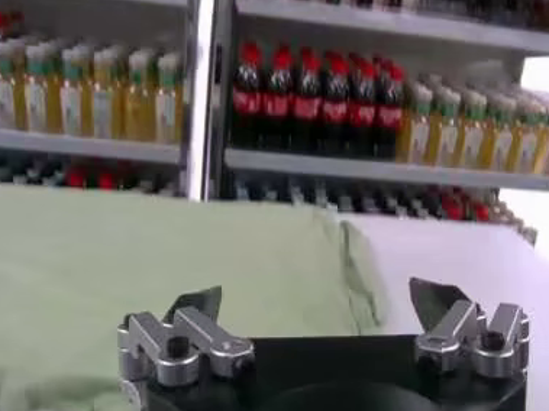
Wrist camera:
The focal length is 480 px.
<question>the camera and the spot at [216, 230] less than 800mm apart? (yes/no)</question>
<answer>yes</answer>
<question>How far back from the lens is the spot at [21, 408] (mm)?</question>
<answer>264mm</answer>
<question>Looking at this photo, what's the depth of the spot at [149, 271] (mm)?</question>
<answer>376mm</answer>
